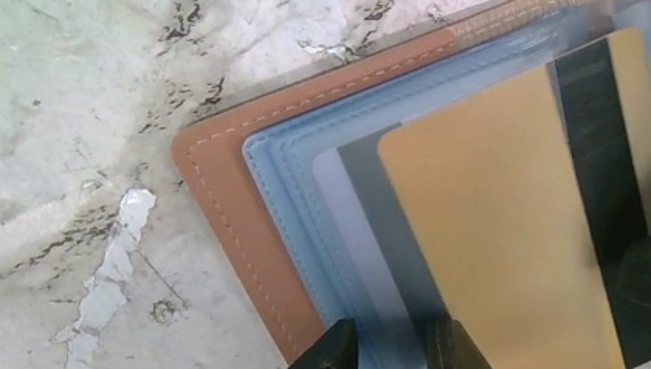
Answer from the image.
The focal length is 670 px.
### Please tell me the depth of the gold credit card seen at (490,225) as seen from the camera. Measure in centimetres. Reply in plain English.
Estimated at 14.1cm.

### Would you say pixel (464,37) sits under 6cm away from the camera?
No.

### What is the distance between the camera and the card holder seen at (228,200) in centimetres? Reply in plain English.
About 14.2cm.

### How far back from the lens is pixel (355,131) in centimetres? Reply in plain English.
About 13.4cm.

